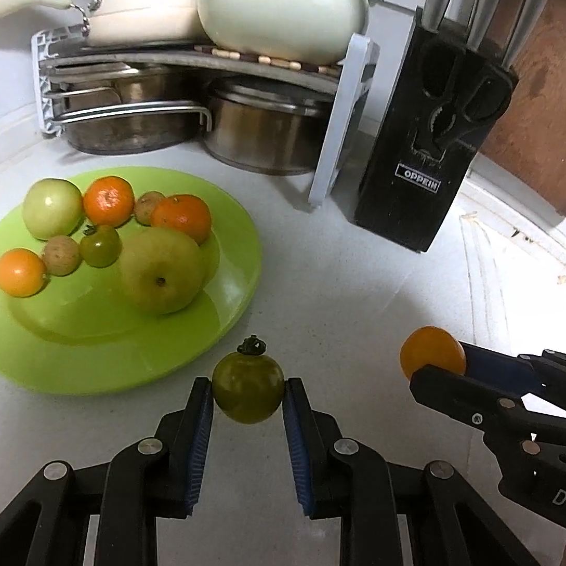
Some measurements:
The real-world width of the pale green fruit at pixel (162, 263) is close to 4.7 cm.
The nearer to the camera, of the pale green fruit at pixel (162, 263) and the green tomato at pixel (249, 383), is the green tomato.
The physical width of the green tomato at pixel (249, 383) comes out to 2.7 cm.
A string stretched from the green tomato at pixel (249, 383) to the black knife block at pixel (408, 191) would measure 23.5 cm.
